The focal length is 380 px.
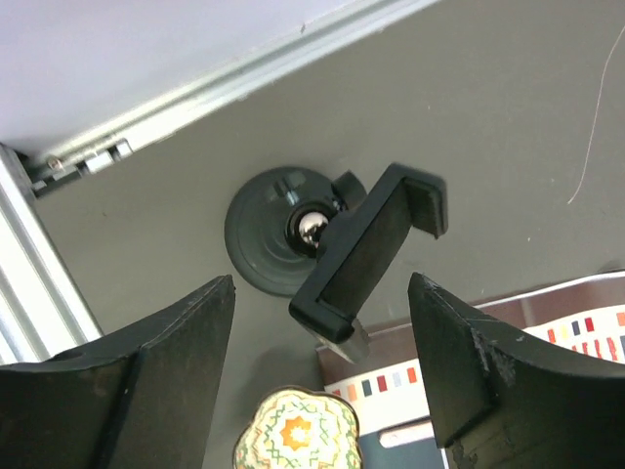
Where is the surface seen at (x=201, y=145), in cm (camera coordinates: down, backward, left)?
(-7.9, -33.3, 10.1)

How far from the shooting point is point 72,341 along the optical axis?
12.07 inches

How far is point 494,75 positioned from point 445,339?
353 millimetres

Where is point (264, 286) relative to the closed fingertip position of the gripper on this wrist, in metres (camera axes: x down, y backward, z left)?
(0.025, -0.180, 0.047)

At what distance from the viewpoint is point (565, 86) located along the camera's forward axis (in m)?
0.380

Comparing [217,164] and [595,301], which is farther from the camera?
[595,301]

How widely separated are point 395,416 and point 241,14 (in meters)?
0.372

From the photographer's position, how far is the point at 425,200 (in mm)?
149

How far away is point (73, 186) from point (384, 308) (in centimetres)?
28.7

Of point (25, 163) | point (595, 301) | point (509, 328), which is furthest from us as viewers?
point (595, 301)

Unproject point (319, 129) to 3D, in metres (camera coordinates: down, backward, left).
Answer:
(-0.096, -0.347, -0.002)

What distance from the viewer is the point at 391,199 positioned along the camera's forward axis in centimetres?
14.6

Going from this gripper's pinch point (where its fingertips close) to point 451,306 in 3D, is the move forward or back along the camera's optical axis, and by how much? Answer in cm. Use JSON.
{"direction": "back", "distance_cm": 4.2}

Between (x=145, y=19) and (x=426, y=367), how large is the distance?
0.296m

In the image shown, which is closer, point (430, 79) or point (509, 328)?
point (509, 328)

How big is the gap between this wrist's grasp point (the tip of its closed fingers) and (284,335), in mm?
195

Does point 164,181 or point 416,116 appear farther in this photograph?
point 416,116

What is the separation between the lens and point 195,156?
13.07 inches

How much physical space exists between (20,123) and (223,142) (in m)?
0.161

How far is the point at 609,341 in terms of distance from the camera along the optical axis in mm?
359

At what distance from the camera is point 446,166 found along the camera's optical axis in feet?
1.176

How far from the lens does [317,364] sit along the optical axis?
330 mm

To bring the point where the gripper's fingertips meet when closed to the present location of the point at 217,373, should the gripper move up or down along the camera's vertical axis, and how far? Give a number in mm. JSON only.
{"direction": "down", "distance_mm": 28}

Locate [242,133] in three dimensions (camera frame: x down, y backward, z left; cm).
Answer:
(-9.0, -33.8, 6.6)

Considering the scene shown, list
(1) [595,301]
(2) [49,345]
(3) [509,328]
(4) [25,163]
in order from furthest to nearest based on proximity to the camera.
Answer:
(1) [595,301] → (4) [25,163] → (2) [49,345] → (3) [509,328]

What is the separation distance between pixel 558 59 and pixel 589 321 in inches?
10.32

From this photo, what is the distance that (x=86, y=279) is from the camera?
314mm
